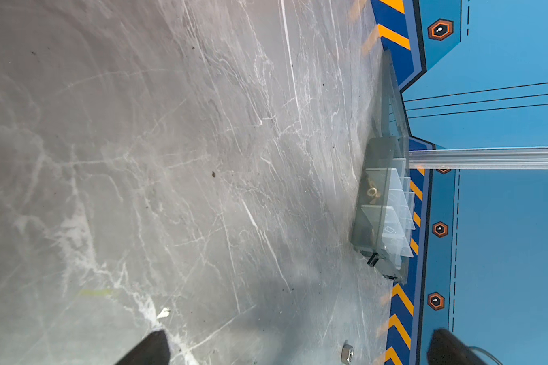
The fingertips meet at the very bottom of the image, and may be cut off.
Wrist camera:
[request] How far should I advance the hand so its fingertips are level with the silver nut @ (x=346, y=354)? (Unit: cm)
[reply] 21.6cm
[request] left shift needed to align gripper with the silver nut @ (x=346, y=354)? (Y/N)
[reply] N
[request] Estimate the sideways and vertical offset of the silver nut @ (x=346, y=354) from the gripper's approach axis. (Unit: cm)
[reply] right: 7.7cm; down: 32.4cm
